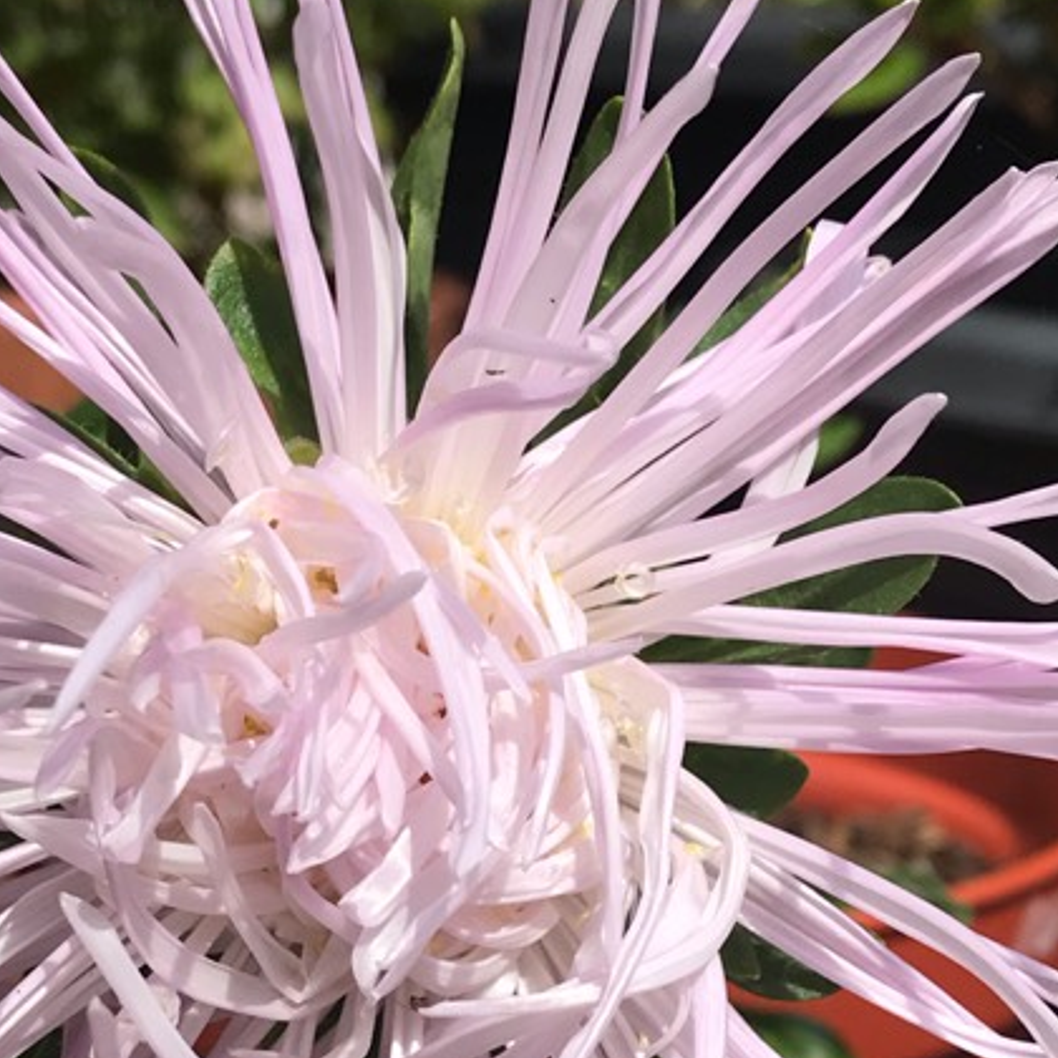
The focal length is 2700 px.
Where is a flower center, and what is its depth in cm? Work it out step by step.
Location: (364, 746)
Edges: (167, 595), (580, 918)
Size in the image = sqrt((580 - 167)**2 + (918 - 595)**2) = 524 px
Physical size ~ 3.5 cm
Distance = focal length * physical size / size in the image = 2700 * 3.5 / 524 = 18.0 cm
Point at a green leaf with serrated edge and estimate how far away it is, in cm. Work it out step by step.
Location: (426, 210)
Edges: (406, 401), (452, 23)
Size in the image = sqrt((452 - 406)**2 + (401 - 23)**2) = 381 px
Physical size ~ 2.8 cm
Distance = focal length * physical size / size in the image = 2700 * 2.8 / 381 = 19.8 cm
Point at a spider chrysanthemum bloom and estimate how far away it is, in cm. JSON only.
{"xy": [386, 706], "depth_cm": 17.7}
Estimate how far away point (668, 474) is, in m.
0.186
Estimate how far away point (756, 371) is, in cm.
18.4
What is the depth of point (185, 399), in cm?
18.5
